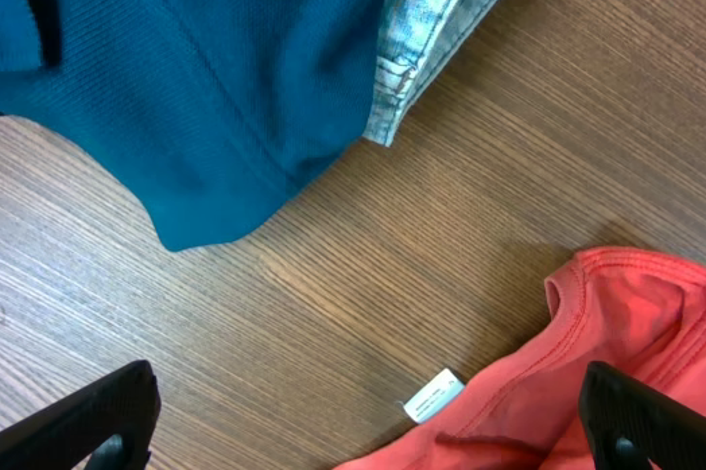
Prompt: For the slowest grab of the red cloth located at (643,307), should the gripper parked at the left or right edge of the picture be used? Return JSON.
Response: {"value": "left"}

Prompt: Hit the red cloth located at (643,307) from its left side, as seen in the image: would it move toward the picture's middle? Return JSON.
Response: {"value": "no"}

